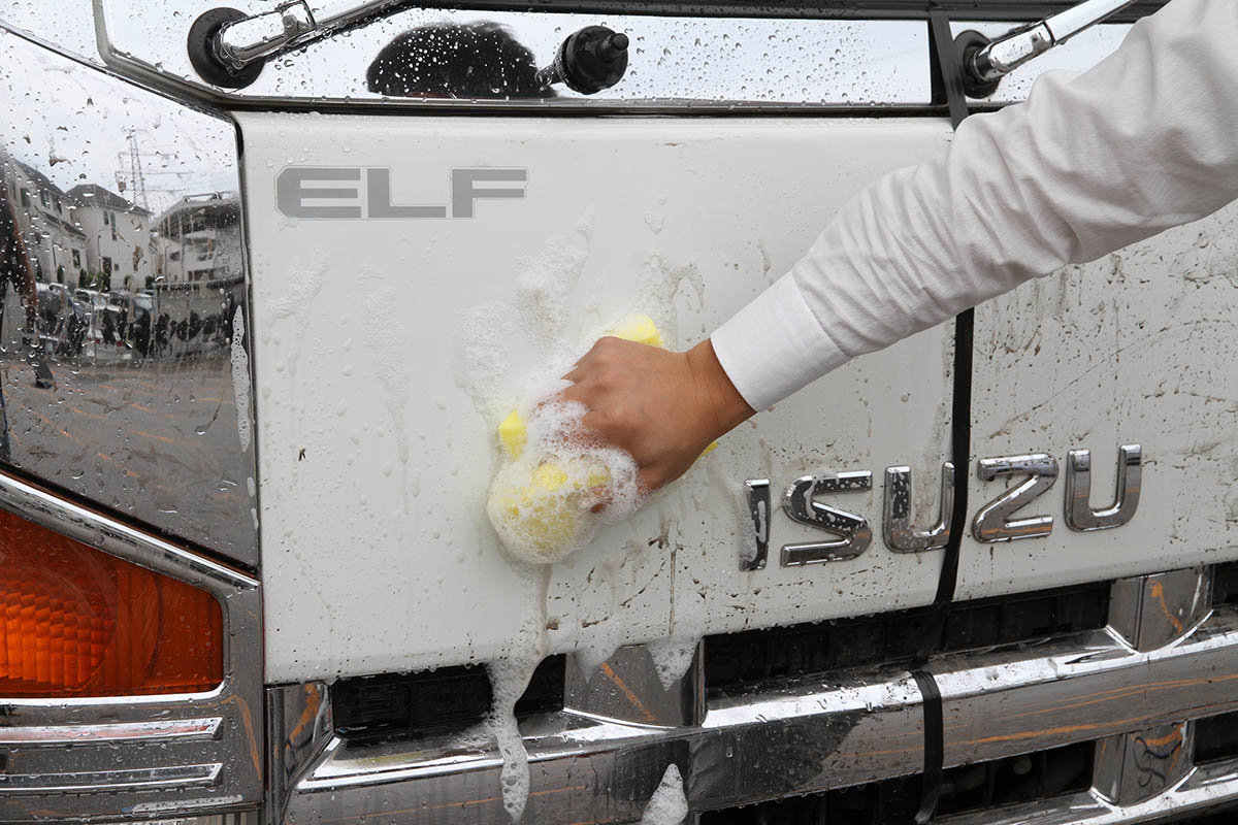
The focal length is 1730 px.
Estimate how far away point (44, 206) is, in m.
0.839
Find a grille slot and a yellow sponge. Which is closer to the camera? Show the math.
Grille slot: at (893, 637), depth: about 111.9 cm
Yellow sponge: at (551, 484), depth: about 93.3 cm
Depths: 93.3 < 111.9
Closer: yellow sponge
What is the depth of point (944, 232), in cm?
86.9
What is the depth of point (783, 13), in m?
0.984
